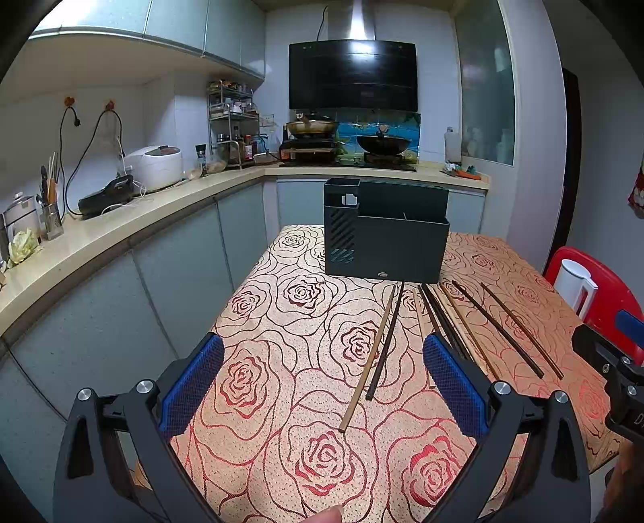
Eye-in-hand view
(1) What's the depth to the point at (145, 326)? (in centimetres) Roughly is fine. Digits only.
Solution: 55
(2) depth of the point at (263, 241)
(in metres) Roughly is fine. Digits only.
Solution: 1.36
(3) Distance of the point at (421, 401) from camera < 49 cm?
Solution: yes
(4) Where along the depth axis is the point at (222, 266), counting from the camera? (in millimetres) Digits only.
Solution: 959
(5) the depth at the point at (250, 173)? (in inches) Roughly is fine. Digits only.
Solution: 43
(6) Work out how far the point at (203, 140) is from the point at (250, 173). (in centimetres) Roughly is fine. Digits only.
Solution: 47
